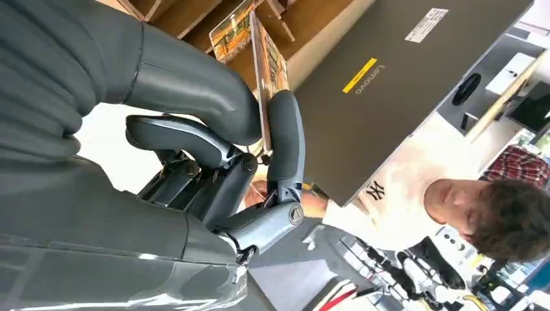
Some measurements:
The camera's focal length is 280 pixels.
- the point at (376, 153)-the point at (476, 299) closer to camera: the point at (376, 153)
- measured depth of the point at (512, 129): 273.9 centimeters
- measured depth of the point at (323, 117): 47.4 centimeters
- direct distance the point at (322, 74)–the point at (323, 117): 10.5 centimeters
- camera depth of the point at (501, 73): 248.0 centimeters
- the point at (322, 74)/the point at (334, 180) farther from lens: the point at (322, 74)
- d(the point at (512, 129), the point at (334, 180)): 326.1 centimeters
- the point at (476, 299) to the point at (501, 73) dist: 195.0 centimeters
